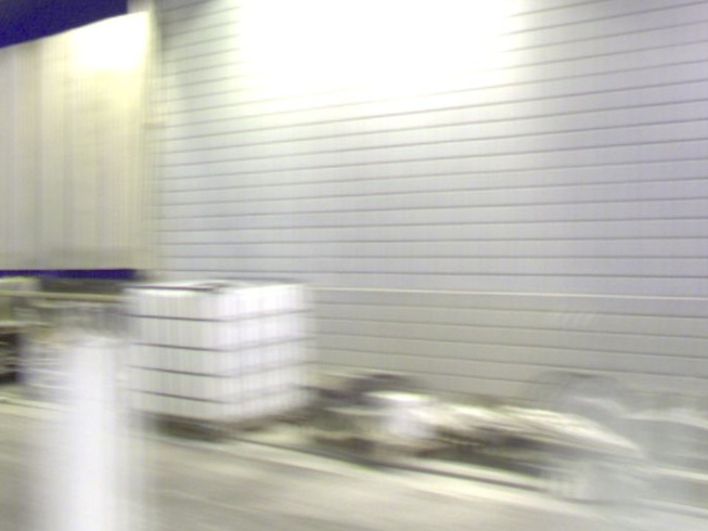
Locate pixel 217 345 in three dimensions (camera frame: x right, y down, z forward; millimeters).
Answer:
(-1038, 587, 8276)

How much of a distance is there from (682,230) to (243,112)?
14.4 ft

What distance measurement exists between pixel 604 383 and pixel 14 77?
8007 millimetres

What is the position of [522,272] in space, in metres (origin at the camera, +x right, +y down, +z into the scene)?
(1.23, 0.05, 7.86)

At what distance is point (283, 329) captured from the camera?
8851 millimetres

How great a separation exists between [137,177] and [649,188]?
550 centimetres

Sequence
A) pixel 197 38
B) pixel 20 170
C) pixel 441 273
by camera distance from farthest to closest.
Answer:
1. pixel 20 170
2. pixel 197 38
3. pixel 441 273

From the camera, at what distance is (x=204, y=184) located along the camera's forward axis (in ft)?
33.5

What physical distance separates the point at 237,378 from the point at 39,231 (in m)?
4.51

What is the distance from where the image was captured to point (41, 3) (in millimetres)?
13703

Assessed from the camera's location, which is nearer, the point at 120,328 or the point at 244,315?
the point at 244,315

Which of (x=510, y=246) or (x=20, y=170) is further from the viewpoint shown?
(x=20, y=170)

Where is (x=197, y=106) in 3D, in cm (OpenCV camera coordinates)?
(-148, -146, 1025)

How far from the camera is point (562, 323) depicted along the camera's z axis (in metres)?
7.56

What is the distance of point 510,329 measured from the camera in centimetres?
786

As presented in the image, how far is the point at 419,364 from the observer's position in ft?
27.7

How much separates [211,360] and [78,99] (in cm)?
434

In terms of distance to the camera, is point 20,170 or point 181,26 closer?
point 181,26

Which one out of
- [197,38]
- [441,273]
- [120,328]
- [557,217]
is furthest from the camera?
[120,328]

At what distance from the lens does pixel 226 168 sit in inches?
395

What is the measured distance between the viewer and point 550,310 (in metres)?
7.63

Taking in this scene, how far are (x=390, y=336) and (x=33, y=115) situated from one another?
5.57 meters

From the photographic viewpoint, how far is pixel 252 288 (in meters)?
8.50
